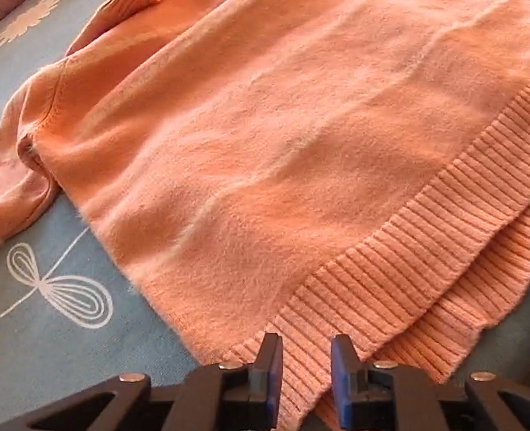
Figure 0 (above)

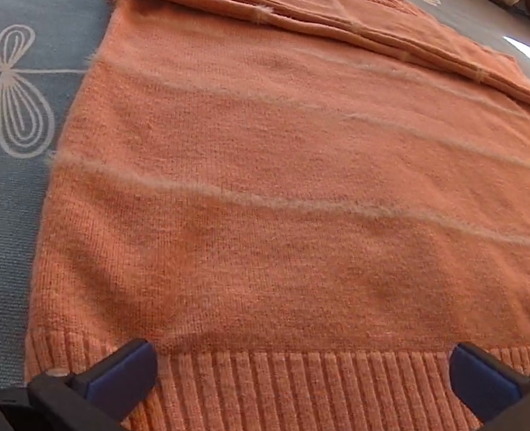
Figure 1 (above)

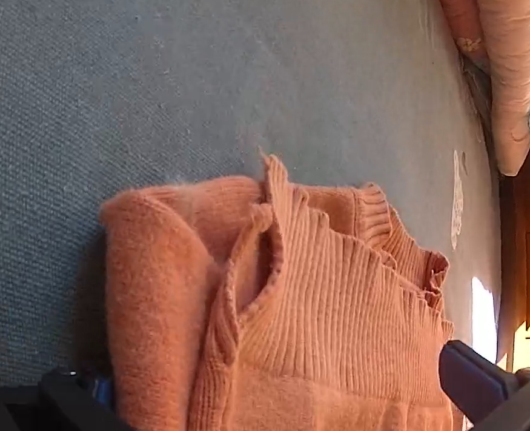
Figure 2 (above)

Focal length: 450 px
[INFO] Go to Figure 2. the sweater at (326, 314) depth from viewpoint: 215 millimeters
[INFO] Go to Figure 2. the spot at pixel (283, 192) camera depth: 197 millimeters
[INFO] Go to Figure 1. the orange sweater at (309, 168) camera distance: 243 millimeters
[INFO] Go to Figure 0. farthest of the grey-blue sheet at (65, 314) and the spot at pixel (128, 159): the spot at pixel (128, 159)
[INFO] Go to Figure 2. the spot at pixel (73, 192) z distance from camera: 121 millimeters
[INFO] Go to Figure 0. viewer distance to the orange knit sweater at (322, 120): 299 millimeters
